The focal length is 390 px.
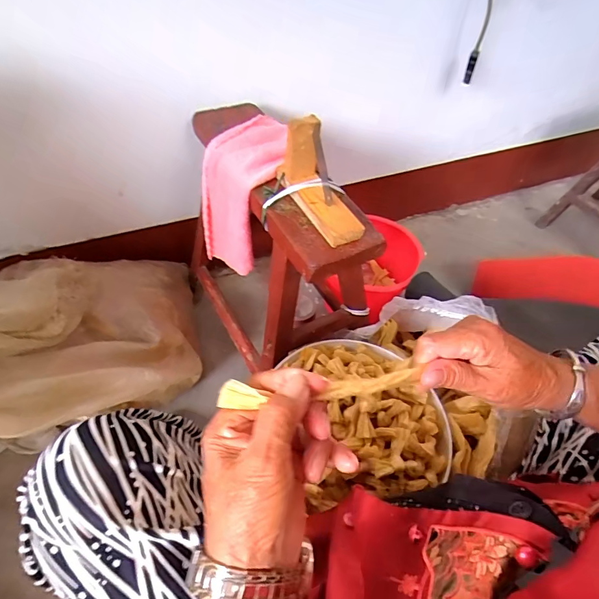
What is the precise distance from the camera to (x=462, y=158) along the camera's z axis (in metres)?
1.14

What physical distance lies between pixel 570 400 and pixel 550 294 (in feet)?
2.39

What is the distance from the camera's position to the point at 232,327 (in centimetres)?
75.0

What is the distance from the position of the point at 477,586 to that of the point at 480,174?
1282mm

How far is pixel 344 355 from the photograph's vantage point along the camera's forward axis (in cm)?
56.0

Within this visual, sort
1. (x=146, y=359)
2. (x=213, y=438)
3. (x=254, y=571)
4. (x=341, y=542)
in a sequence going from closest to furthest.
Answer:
1. (x=254, y=571)
2. (x=213, y=438)
3. (x=341, y=542)
4. (x=146, y=359)

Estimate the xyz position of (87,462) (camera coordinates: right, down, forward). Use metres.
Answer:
(-0.142, 0.109, 0.264)

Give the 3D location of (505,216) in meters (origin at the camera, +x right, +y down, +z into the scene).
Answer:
(0.699, -0.283, 1.332)

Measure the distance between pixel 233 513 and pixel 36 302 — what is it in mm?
521

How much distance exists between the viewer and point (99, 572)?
24.7 cm

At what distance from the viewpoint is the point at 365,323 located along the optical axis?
0.69m

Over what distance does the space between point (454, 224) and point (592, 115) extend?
24.89 inches

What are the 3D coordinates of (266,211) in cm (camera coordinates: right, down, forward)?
(-4.4, -11.8, 52.5)

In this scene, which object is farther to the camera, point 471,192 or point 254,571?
point 471,192

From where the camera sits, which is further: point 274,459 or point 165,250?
point 165,250

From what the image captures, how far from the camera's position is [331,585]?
0.32 m

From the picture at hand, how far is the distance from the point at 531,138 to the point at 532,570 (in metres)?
1.36

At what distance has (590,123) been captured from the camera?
53.42 inches

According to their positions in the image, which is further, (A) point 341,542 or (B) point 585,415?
(A) point 341,542

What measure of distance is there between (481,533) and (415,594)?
2.29 inches

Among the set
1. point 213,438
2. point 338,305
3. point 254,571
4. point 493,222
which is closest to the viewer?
point 254,571

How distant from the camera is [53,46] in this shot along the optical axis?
0.67 meters

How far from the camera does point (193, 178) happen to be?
31.13 inches
